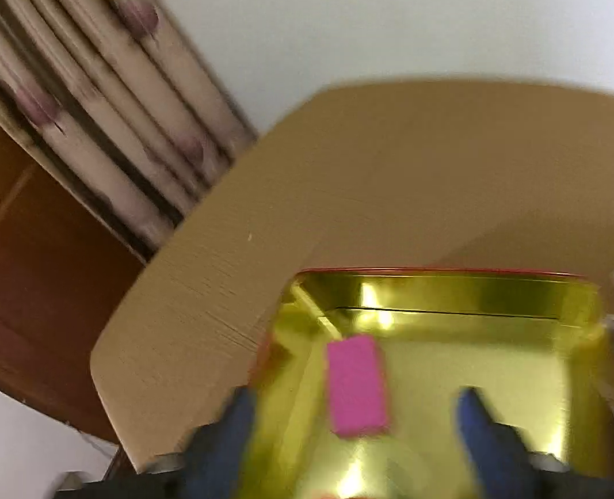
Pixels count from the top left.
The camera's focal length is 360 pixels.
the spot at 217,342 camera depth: 0.301 metres
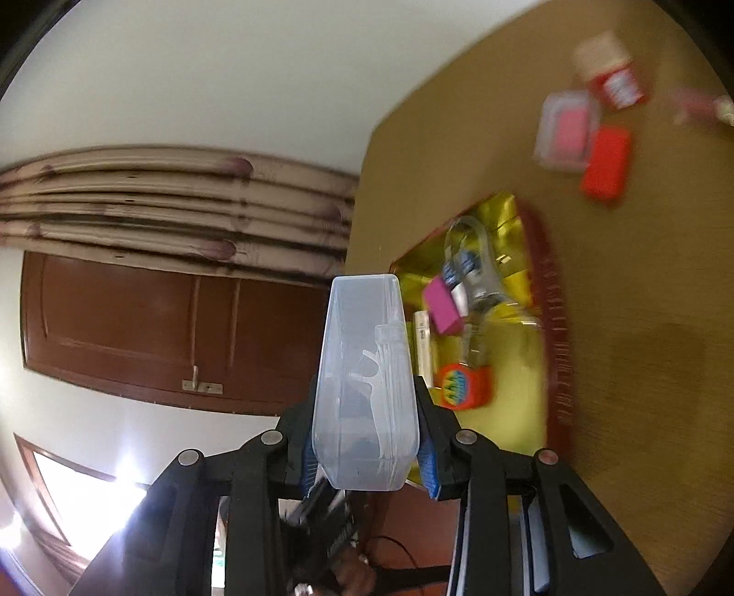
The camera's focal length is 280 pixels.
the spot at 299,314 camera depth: 1.129 metres
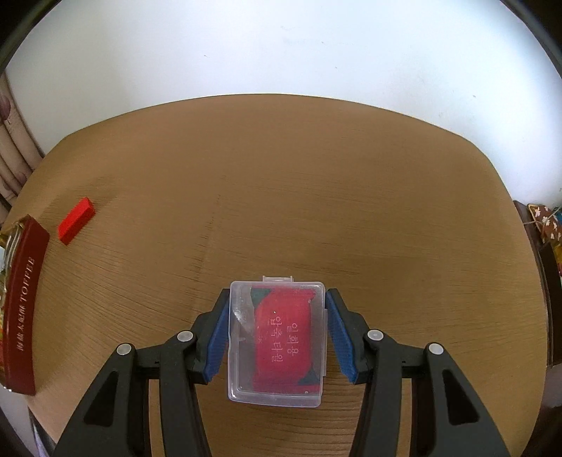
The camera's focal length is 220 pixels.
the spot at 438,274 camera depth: 0.168 metres
